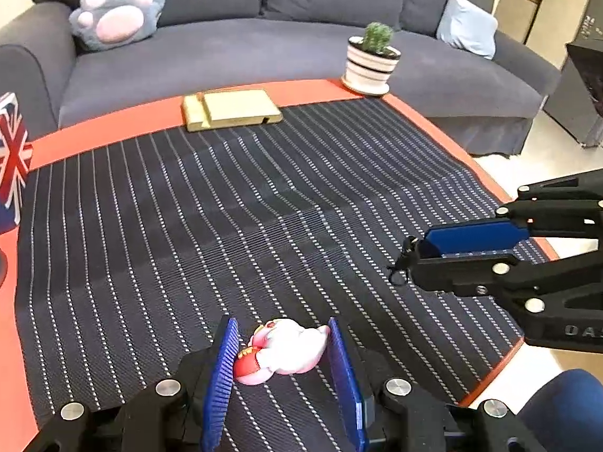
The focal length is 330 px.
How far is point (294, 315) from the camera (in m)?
0.255
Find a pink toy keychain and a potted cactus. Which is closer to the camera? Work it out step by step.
Pink toy keychain: at (283, 347), depth ≈ 10.9 cm
Potted cactus: at (372, 61), depth ≈ 46.7 cm
Depths: 10.9 < 46.7
Closer: pink toy keychain
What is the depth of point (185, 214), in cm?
30.5
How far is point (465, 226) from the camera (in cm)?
15.6
